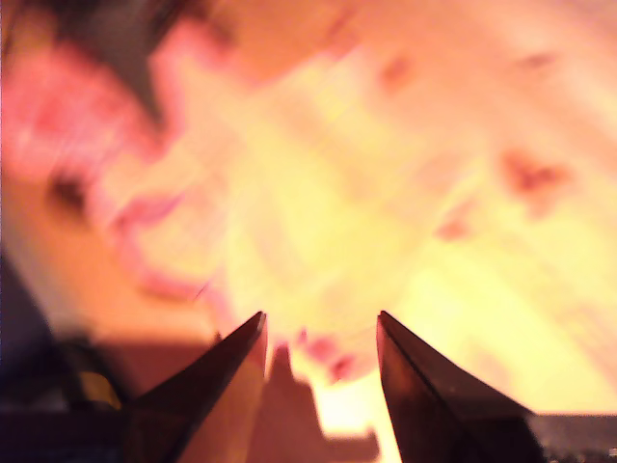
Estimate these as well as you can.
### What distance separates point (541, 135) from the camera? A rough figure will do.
about 37 centimetres

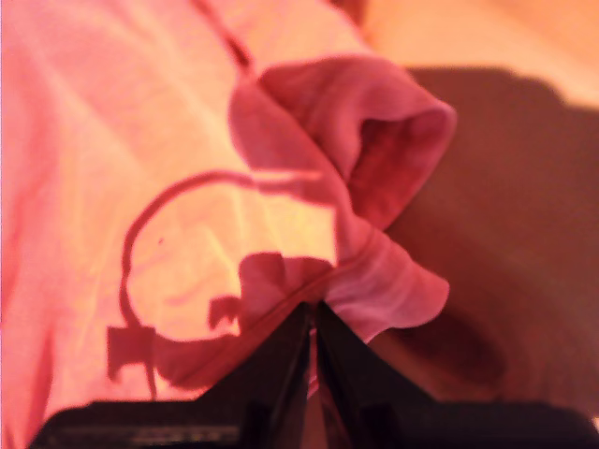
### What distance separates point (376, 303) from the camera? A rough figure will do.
about 12 centimetres

